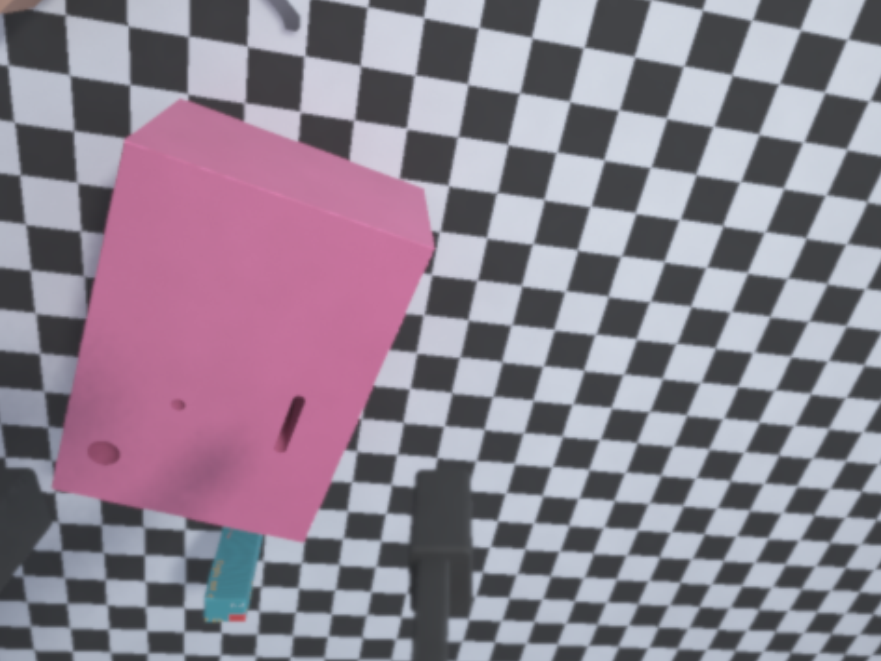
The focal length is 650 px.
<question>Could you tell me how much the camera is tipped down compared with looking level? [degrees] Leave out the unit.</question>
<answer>58</answer>
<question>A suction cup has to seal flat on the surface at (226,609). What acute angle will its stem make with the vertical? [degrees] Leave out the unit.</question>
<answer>1</answer>
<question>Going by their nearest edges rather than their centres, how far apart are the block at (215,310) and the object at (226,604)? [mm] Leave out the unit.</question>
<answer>35</answer>
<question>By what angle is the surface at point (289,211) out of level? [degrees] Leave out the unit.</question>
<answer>1</answer>
